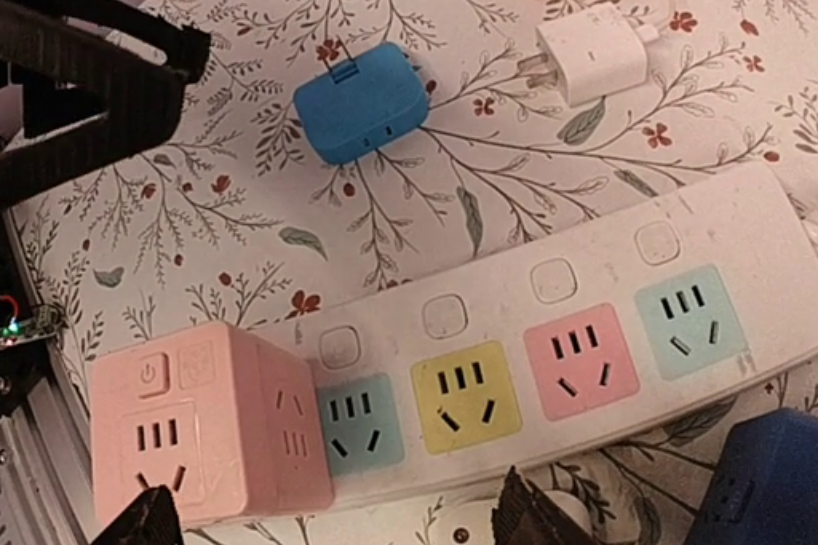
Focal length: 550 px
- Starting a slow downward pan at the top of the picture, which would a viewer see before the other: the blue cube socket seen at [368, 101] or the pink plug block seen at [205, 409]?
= the blue cube socket
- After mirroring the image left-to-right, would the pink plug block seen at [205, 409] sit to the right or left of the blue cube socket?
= right
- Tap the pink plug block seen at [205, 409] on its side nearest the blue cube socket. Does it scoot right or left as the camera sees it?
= left
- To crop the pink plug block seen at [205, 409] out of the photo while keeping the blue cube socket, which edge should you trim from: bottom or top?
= bottom
